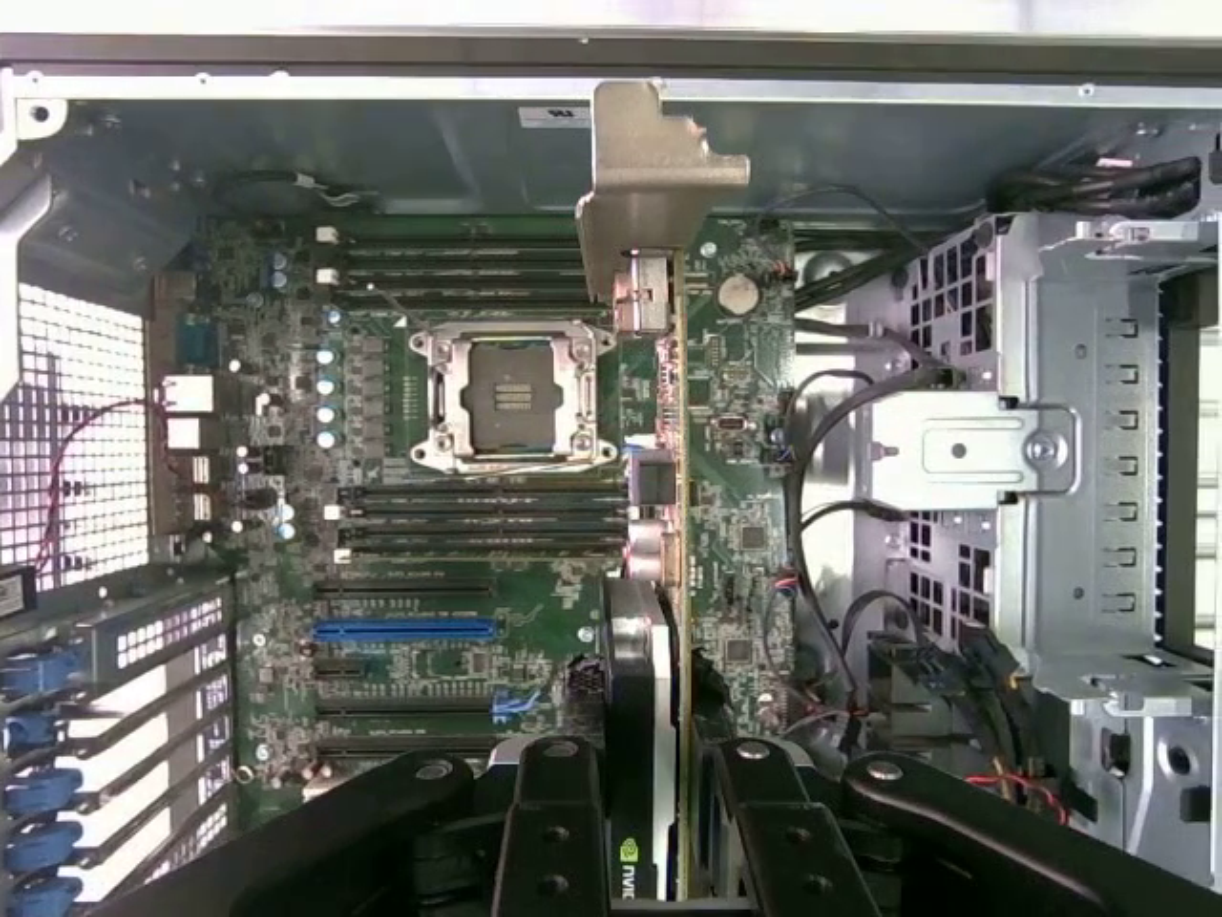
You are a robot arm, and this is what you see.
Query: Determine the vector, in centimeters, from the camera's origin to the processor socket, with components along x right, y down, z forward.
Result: (-4.9, -4.2, 37.7)
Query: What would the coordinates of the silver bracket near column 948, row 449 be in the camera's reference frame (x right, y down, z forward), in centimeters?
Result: (13.7, -0.7, 30.4)
